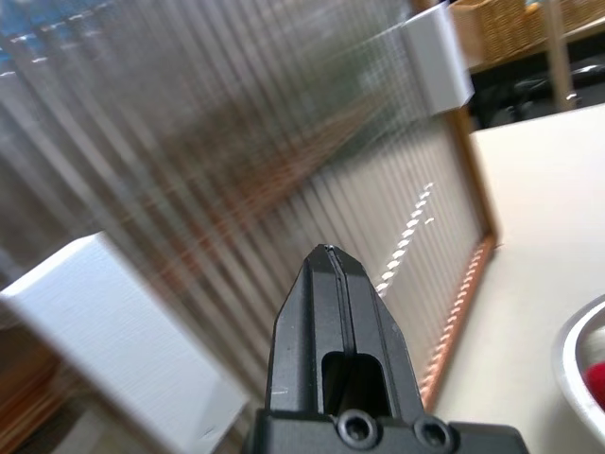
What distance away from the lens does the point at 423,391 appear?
0.617 ft

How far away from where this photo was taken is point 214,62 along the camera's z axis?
11.8 centimetres

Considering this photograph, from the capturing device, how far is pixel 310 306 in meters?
0.084

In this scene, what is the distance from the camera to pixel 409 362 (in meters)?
0.070

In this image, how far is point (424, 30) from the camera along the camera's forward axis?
0.666ft

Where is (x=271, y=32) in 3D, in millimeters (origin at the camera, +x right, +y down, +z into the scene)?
(-11, -73, 137)

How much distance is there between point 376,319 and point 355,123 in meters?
0.116

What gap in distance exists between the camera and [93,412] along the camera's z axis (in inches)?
3.02

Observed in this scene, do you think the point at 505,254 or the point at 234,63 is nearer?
the point at 234,63

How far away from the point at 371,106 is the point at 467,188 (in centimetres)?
11.7

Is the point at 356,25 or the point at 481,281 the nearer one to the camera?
the point at 356,25

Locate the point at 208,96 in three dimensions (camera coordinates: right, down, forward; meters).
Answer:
(-0.029, -0.041, 0.116)

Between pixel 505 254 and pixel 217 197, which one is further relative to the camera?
pixel 505 254

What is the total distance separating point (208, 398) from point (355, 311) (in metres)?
0.032

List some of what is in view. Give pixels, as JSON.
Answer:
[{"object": "white door handle", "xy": [124, 345]}]

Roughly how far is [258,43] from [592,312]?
18.2cm

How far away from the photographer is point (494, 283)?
25.6cm

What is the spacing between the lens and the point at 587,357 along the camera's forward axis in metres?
0.163
